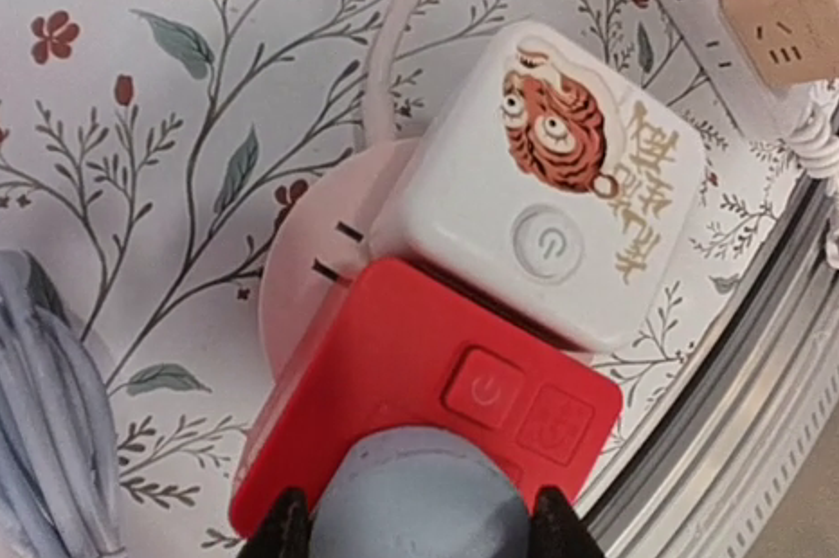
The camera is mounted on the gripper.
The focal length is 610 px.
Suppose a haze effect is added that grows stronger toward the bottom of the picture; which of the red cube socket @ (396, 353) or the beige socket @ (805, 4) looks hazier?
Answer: The red cube socket.
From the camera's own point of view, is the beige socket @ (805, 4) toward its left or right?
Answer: Right.
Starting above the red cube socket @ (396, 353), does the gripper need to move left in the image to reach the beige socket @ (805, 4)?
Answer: No.
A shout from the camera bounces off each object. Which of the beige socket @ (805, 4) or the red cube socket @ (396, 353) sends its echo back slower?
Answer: The beige socket.
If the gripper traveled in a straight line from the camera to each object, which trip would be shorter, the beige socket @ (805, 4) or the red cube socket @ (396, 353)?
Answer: The red cube socket.
